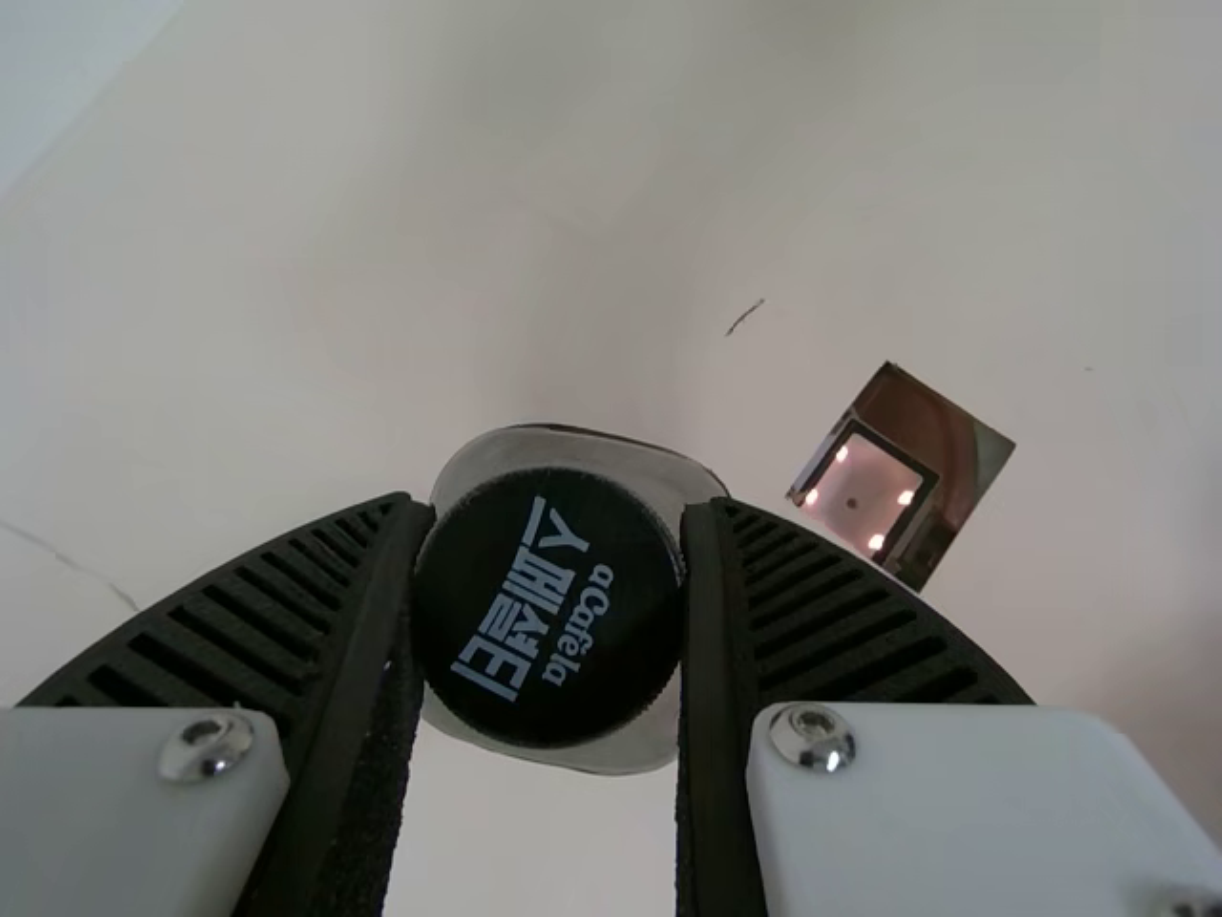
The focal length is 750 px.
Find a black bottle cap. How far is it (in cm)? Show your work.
Location: (548, 574)
Opposite edges: (547, 469), (547, 746)
Apparent size = 746 - 469 = 277 px
Real size ~ 3.8 cm
Distance from the camera = focal length * real size / apparent size = 750 * 3.8 / 277 = 10.3 cm
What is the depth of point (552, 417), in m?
0.305
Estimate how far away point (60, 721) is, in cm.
6.7
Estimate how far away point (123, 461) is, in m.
0.314
